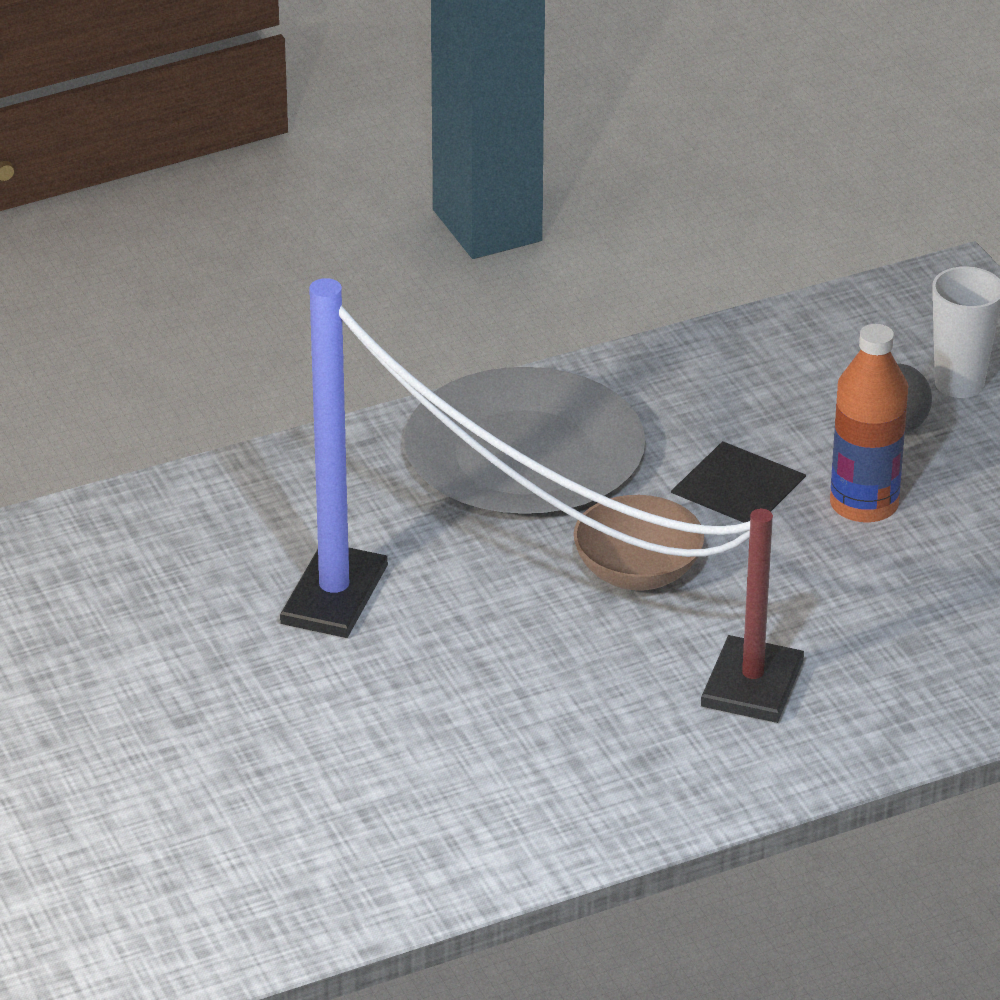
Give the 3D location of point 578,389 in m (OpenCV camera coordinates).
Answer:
(0.074, -0.105, 3.828)

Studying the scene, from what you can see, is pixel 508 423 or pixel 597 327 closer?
pixel 508 423

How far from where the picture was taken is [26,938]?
10.726 ft

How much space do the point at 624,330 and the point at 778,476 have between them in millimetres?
1596

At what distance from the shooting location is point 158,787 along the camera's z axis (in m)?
3.411

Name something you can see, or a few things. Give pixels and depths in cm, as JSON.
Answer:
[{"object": "bottle", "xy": [869, 431], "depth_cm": 363.0}, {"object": "cup", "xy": [964, 328], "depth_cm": 378.4}]

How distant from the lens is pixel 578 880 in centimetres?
332.4

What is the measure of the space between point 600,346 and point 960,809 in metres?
0.954

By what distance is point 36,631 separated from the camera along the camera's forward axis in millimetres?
3571

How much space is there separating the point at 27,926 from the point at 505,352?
2.113m

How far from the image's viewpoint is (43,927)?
10.759 ft

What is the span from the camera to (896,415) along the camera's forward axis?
3628 mm

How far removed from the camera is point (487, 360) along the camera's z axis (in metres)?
5.271

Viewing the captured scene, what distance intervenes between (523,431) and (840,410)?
325mm

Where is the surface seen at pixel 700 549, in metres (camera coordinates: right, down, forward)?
(0.171, 0.042, 3.444)

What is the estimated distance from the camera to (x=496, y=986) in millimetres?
4375

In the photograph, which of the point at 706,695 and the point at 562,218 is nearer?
the point at 706,695

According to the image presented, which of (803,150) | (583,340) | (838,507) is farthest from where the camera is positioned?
(803,150)
